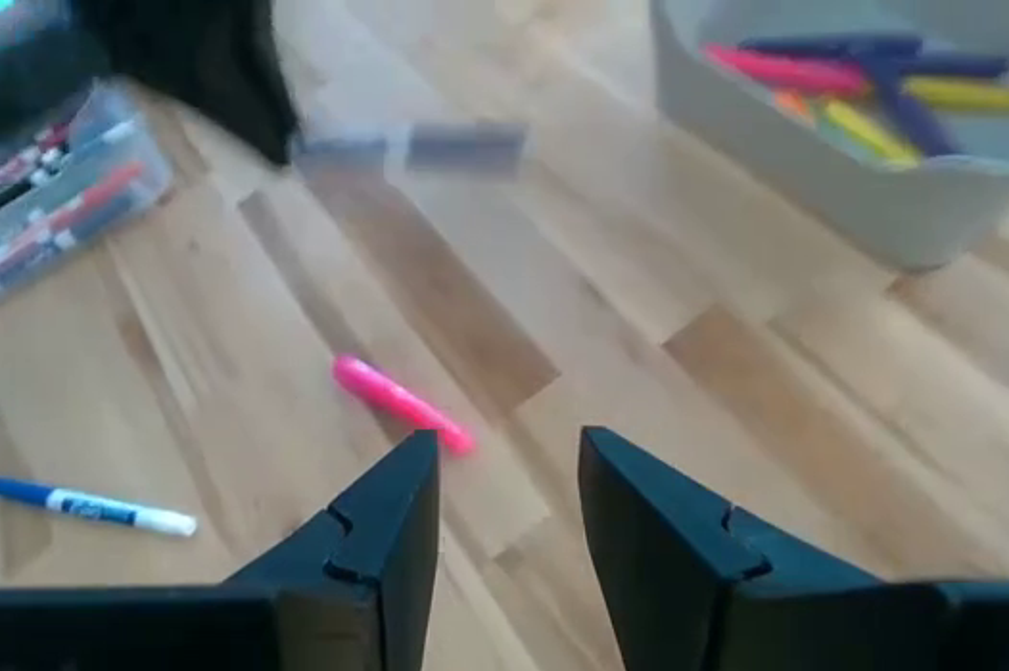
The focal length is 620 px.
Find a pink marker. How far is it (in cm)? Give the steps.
Position in the image: (357, 376)
Edges: (333, 362), (470, 448)
Size in pixels = √((470 - 333)² + (448 - 362)²) = 162 px
True size ≈ 8.6 cm
Distance = focal length · true size / size in pixels = 620 · 8.6 / 162 = 32.9 cm
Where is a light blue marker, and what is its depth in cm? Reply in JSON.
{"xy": [68, 501], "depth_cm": 33.3}
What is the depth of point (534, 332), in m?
0.32
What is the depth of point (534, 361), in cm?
31.0
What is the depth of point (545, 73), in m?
0.39
